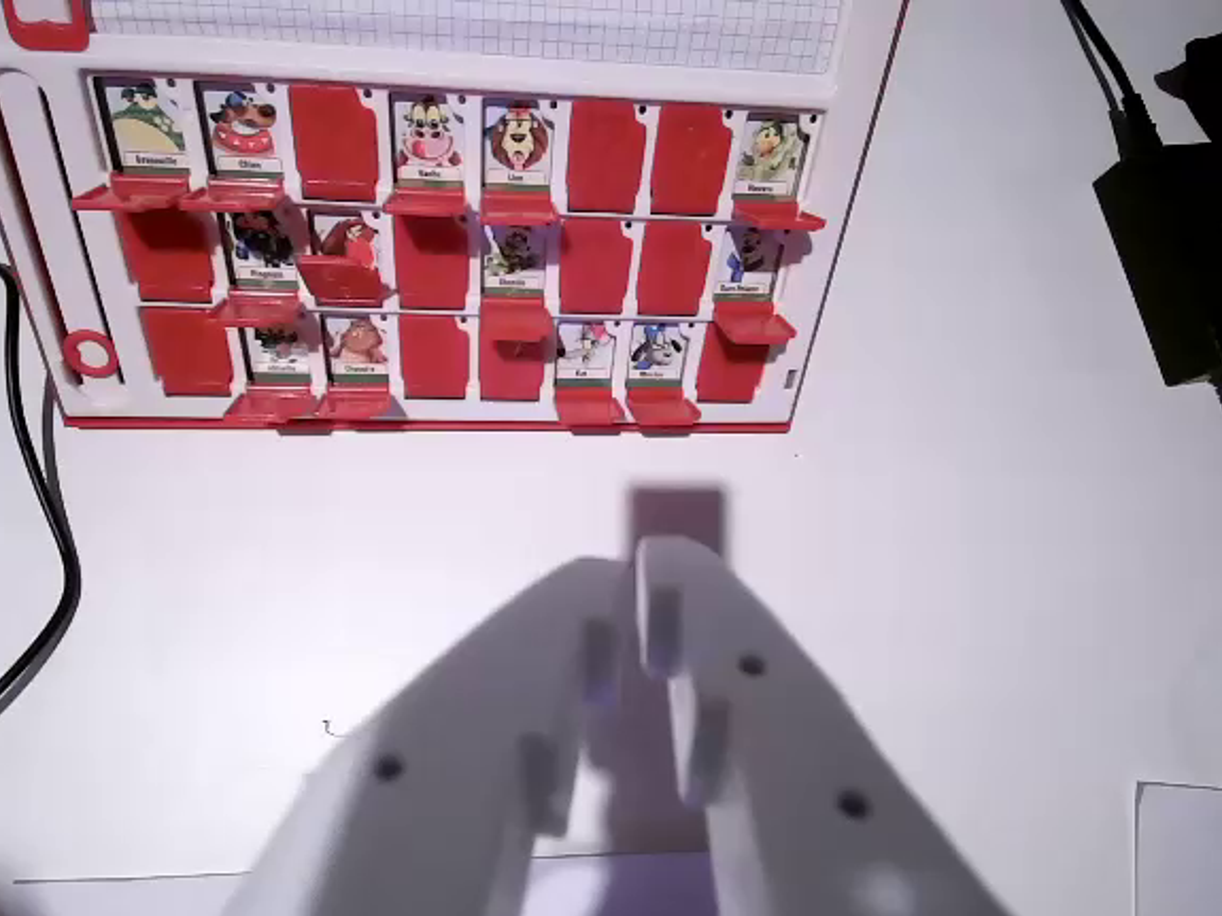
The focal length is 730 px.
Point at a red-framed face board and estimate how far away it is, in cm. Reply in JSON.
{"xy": [266, 234], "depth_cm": 26.7}
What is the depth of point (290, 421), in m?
0.320
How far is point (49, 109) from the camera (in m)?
0.234
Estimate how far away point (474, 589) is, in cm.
31.3
